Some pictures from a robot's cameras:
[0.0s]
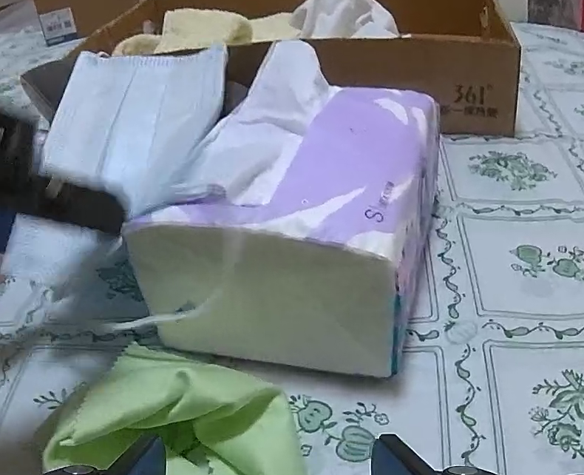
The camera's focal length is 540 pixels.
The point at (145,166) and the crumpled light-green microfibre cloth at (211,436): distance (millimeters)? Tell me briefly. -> Estimated: 109 millimeters.
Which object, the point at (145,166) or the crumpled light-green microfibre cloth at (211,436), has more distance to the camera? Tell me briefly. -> The point at (145,166).
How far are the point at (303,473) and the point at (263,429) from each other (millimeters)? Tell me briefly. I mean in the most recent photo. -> Around 21 millimeters, point to point.
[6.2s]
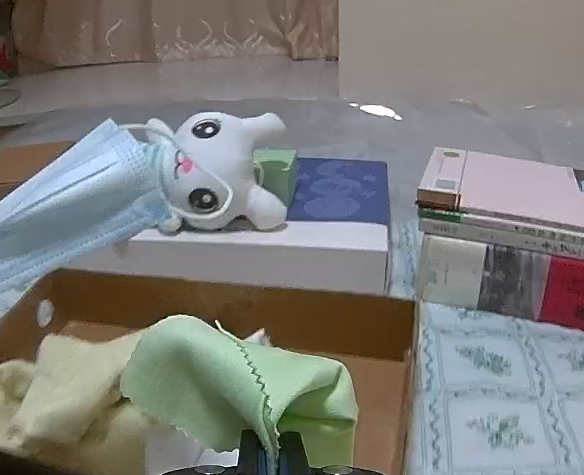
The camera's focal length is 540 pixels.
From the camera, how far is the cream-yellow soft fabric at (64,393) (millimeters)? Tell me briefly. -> About 356 millimeters.
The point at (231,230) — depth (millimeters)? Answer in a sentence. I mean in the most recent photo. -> It's 568 millimeters away.
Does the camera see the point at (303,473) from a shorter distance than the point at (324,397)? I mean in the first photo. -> yes
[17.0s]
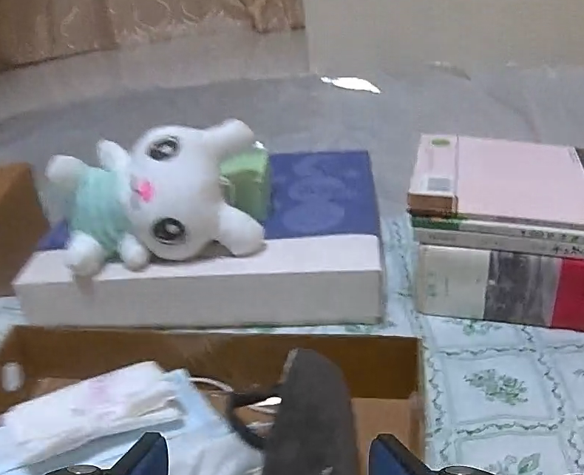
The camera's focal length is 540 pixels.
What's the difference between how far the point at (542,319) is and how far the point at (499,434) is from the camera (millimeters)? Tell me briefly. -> by 98 millimeters
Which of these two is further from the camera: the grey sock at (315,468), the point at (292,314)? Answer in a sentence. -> The point at (292,314) is the more distant one.
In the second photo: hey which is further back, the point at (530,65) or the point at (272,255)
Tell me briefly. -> The point at (530,65), by depth.
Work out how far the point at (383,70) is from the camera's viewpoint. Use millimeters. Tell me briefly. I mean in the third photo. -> Estimated at 1217 millimeters.
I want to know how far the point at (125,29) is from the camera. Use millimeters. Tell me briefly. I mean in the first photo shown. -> Looks like 488 millimeters.
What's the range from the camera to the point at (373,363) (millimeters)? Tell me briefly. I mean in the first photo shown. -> Maybe 193 millimeters.
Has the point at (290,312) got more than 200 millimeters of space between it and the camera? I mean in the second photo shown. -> yes
